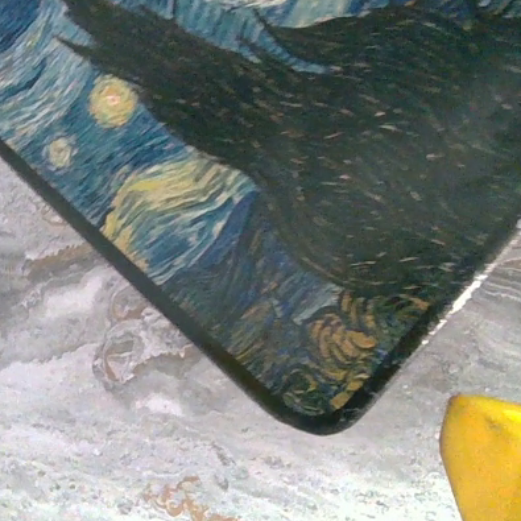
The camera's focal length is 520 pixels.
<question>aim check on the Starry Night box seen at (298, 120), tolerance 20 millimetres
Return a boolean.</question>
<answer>False</answer>
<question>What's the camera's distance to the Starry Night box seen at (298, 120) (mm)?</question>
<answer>122 millimetres</answer>
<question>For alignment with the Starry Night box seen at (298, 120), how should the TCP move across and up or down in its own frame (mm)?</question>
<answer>Right by 21 millimetres, then up by 43 millimetres</answer>
